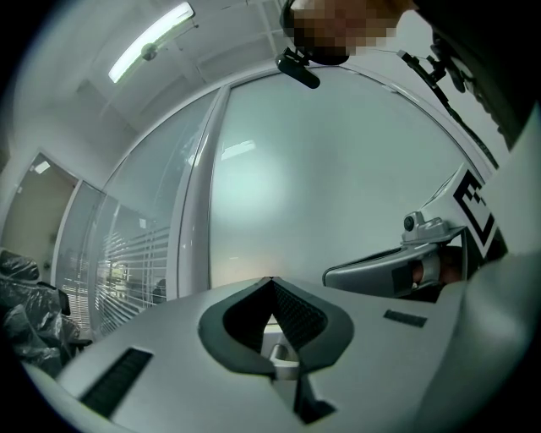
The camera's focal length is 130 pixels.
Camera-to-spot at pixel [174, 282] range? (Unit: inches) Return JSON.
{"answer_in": 7.4}
